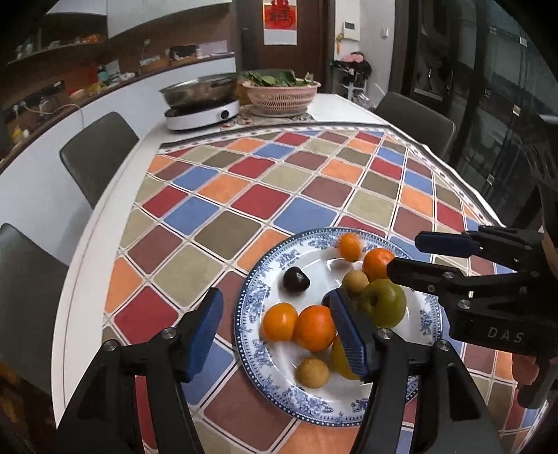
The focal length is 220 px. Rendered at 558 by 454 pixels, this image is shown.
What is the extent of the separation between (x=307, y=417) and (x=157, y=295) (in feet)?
0.655

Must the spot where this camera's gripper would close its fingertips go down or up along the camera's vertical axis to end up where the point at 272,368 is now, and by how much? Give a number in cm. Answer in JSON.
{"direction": "down", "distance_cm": 7.7}

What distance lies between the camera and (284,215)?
29.4 cm

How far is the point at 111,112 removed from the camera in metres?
0.535

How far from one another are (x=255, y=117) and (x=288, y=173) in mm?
367

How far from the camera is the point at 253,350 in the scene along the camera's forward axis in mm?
168

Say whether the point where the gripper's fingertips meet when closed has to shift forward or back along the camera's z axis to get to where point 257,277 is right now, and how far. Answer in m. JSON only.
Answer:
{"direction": "forward", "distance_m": 0.086}

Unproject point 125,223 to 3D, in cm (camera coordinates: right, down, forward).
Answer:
(-25.3, -2.3, 29.4)

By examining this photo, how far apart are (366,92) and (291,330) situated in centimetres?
223.3

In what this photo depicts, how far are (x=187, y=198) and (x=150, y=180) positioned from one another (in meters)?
0.134

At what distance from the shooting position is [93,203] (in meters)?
0.454

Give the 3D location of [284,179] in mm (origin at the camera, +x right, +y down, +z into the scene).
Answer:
(12, -97, 351)

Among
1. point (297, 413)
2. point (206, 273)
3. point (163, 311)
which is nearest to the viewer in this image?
point (297, 413)

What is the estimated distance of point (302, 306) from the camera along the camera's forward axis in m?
0.203

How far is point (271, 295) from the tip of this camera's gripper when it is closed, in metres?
0.081

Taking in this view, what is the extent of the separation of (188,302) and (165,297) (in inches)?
1.21

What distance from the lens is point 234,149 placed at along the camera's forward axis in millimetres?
435

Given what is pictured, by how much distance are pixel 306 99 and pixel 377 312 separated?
603 mm

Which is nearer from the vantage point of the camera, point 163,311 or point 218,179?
point 163,311

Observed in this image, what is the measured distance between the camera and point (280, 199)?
318 mm

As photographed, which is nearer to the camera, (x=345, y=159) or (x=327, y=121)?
(x=345, y=159)

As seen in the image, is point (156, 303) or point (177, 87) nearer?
point (156, 303)

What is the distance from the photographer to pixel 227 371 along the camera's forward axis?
0.164 meters

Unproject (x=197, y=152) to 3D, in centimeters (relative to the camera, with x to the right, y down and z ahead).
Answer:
(-18.1, -19.4, 44.1)

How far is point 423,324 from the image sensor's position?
0.172m

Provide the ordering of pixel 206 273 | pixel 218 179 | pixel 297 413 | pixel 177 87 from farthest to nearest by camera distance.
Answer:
pixel 177 87 > pixel 218 179 > pixel 206 273 > pixel 297 413

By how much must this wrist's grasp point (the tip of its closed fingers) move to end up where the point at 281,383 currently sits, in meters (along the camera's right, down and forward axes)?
(0.004, 0.086, 0.018)
